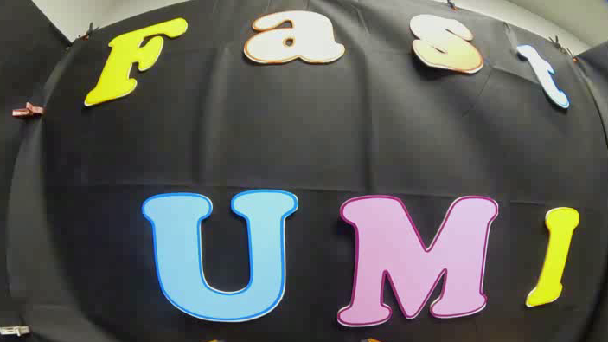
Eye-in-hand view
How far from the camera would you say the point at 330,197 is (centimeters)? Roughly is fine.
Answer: 52
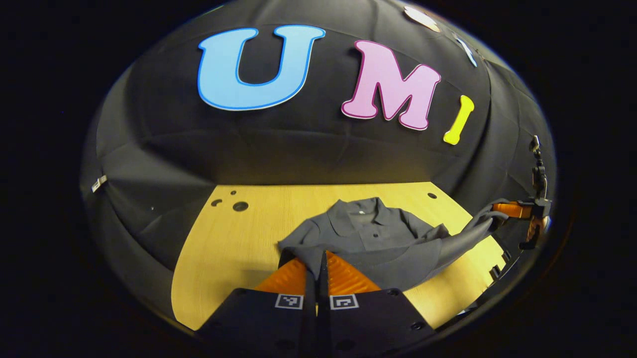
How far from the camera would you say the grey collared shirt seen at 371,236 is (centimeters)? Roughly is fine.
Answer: 41
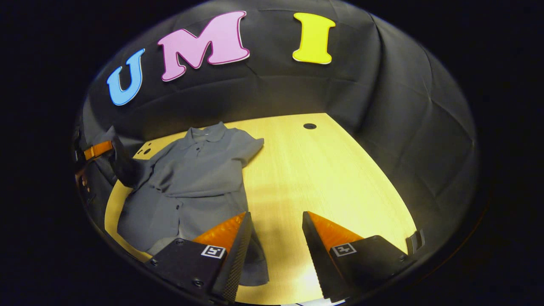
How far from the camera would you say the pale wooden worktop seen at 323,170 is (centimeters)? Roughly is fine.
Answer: 33
